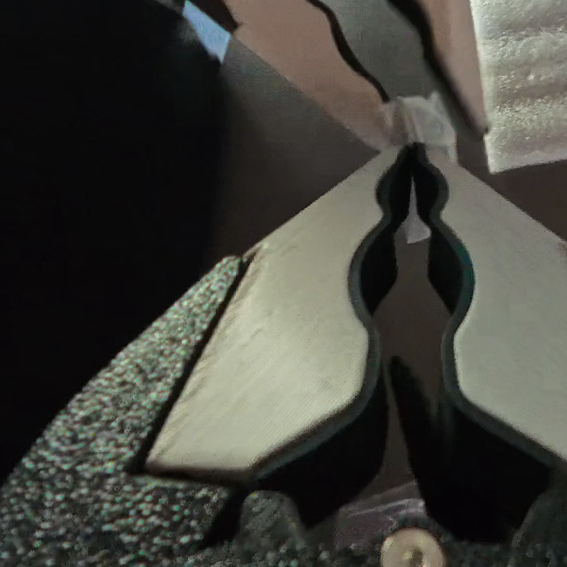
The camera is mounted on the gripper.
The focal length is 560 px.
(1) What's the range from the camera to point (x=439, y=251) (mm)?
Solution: 101 millimetres
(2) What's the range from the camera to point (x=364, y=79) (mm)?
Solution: 145 millimetres
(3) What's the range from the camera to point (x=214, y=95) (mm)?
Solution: 314 millimetres
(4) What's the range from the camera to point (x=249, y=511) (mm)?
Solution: 66 millimetres
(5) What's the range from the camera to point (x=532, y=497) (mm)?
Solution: 66 millimetres
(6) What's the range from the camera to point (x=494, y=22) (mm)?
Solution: 234 millimetres
